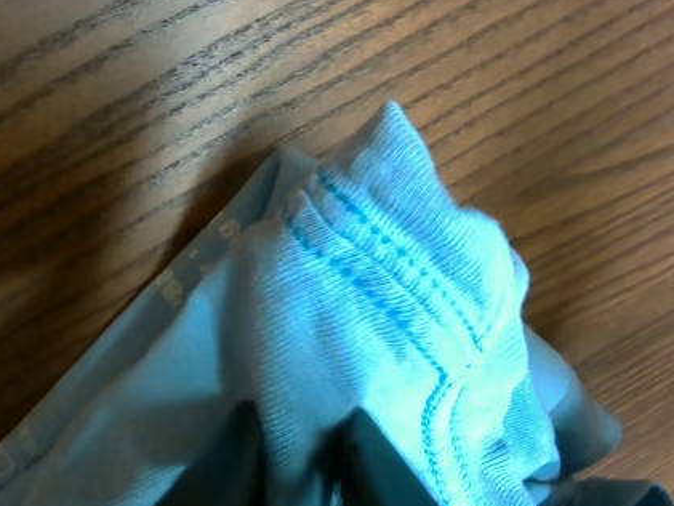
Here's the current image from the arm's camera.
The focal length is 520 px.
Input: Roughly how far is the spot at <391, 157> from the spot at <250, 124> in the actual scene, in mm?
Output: 44
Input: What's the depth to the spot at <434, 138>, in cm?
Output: 14.3
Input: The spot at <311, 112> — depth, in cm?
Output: 12.7
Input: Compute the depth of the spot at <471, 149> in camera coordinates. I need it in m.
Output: 0.149
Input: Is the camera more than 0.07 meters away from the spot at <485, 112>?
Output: Yep.
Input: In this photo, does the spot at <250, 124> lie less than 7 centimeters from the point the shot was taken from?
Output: Nope.
